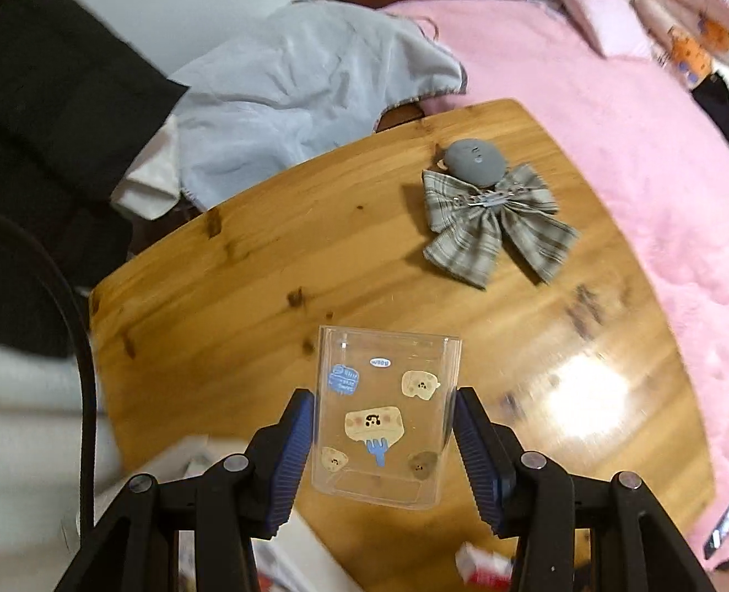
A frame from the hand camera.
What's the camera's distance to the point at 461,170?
0.331 m
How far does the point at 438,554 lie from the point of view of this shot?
0.246 m
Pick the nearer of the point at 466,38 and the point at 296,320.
the point at 296,320
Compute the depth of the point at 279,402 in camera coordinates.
0.303 m
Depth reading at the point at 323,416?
0.126 m
